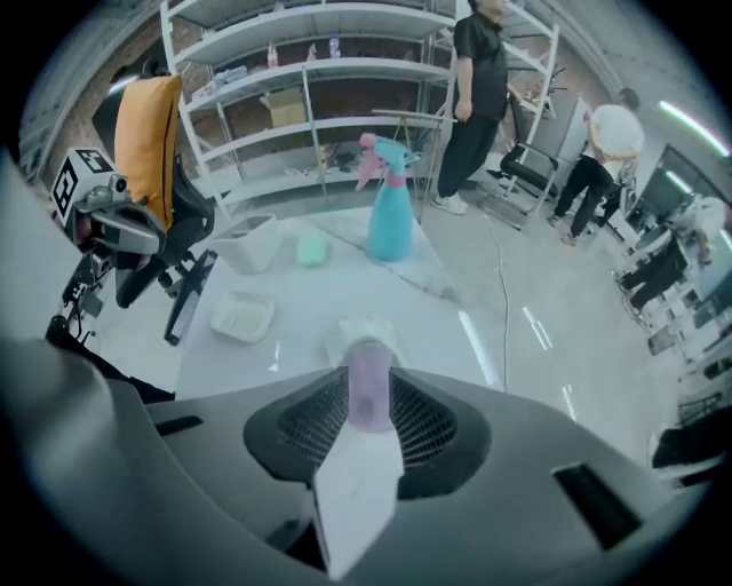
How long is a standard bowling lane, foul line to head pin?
60 feet, about 18 metres.
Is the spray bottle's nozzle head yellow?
No, it's pink and teal.
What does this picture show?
A fisheye view from a gripper over a white table with a spray bottle, a green item and white containers, with shelves, chairs and people in the room behind.
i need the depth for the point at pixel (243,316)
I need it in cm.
about 23.3 centimeters
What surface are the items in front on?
A white tabletop.
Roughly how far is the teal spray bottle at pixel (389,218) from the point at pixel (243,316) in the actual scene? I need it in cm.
about 27.6 centimeters
